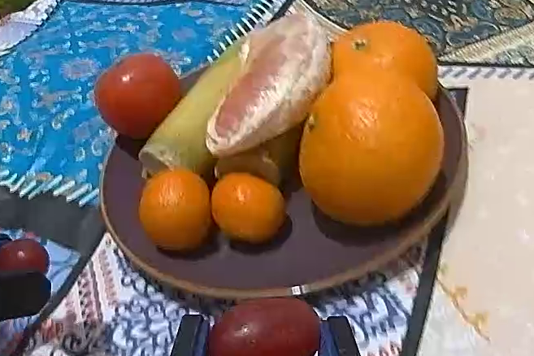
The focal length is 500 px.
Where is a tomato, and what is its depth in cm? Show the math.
Pixel: (137, 94)
Edge pixels: (107, 123), (167, 63)
Apparent size = sqrt((167 - 107)^2 + (123 - 63)^2) = 85 px
Physical size: about 4.8 cm
Distance = focal length * physical size / apparent size = 500 * 4.8 / 85 = 28.2 cm
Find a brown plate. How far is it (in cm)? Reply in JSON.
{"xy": [274, 266], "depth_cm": 22.0}
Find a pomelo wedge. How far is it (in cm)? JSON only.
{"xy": [274, 97], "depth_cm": 22.2}
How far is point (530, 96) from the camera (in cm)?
26.8
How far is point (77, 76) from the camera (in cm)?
37.9
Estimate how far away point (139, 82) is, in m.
0.261
